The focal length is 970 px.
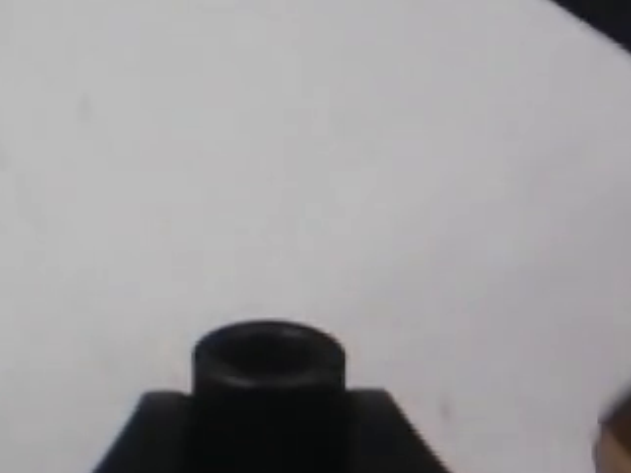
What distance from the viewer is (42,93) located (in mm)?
613

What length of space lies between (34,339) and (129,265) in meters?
0.063

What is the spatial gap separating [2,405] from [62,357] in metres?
0.037

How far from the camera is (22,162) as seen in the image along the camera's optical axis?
0.580m

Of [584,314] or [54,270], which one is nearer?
[584,314]

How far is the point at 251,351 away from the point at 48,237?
17.92 inches

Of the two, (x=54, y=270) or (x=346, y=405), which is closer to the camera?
(x=346, y=405)

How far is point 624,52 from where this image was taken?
54.4cm

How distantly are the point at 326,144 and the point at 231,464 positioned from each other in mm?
446

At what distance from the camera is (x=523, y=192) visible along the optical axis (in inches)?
19.75

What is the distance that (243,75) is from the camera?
58.8cm

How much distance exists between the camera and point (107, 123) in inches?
23.11

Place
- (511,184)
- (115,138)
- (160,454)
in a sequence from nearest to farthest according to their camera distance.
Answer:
(160,454) < (511,184) < (115,138)

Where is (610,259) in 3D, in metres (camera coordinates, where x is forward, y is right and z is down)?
(0.471, 0.140, 0.010)

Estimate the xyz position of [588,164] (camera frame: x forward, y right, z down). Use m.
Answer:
(0.504, 0.140, -0.037)

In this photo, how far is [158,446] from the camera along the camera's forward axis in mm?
98

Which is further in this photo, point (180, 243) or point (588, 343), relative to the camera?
point (180, 243)

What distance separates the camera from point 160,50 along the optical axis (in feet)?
2.020

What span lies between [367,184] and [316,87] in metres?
0.082

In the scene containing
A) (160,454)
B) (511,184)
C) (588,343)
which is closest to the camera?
(160,454)

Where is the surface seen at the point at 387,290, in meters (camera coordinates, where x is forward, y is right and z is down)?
(0.483, 0.036, 0.027)

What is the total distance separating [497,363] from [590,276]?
63 millimetres

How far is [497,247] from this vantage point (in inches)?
19.11
